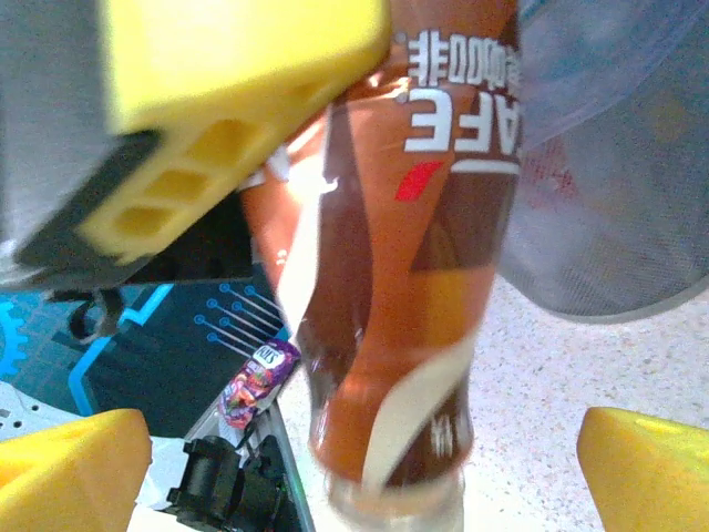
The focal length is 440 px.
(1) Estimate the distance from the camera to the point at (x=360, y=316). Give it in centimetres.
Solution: 7.6 cm.
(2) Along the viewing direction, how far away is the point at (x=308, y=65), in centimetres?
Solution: 5.5 cm.
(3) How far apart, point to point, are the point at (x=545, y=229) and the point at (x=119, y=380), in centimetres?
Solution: 73.3 cm.
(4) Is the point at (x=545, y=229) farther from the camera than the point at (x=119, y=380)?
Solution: Nope.
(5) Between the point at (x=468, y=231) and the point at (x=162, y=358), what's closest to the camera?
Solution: The point at (x=468, y=231).
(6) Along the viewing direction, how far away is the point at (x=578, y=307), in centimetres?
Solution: 36.0 cm.
